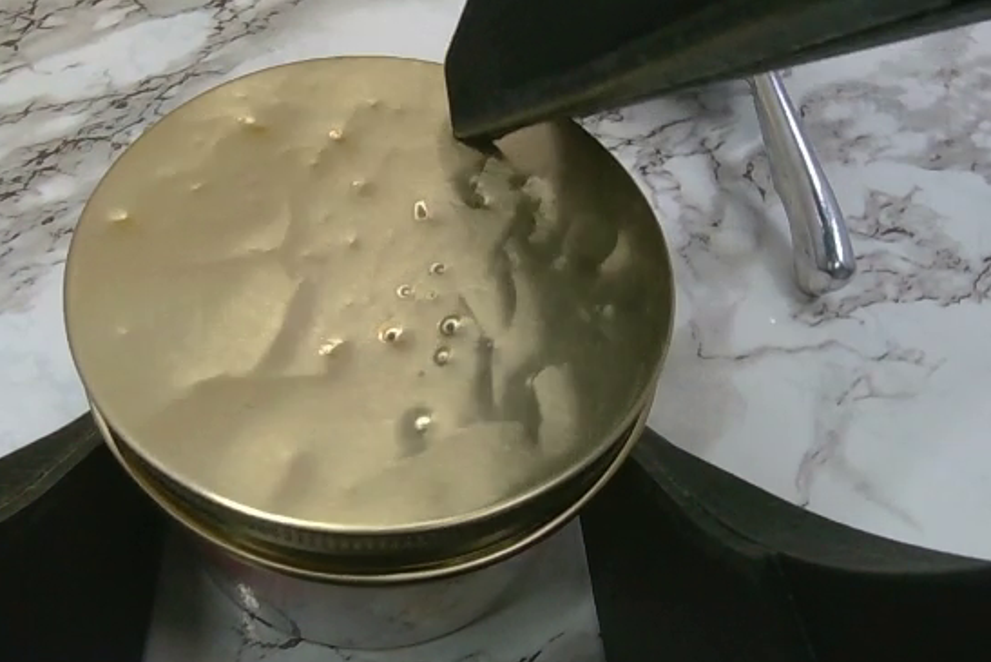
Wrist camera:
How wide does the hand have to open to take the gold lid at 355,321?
roughly 8.1 cm
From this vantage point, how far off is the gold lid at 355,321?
roughly 9.2 cm
